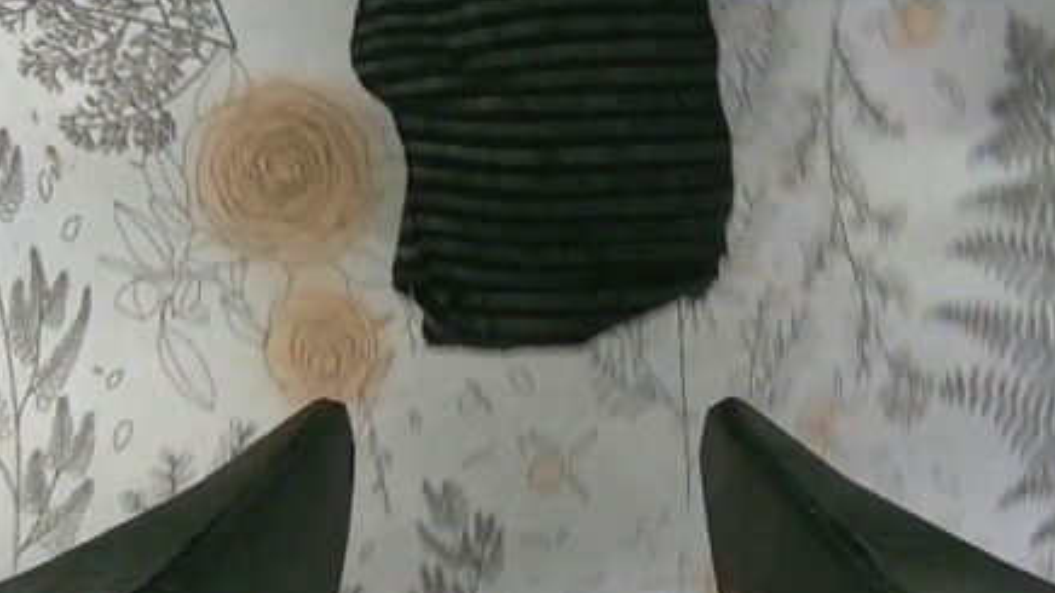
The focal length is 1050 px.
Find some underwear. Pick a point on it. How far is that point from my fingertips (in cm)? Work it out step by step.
Where the fingertips would meet: at (524, 421), depth ≈ 14.9 cm
Underwear: at (538, 64), depth ≈ 20.0 cm
Ahead = object depth - fingertip depth = 20.0 - 14.9 = 5.1 cm
Right of the fingertips ≈ 0.2 cm
Down from the fingertips ≈ -6.2 cm
Total distance = sqrt(ahead^2 + right^2 + down^2) = sqrt(5.1^2 + 0.2^2 + (-6.2)^2) = 8.0 cm
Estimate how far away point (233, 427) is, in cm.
24.2
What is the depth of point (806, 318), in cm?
27.8
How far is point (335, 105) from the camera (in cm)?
23.4
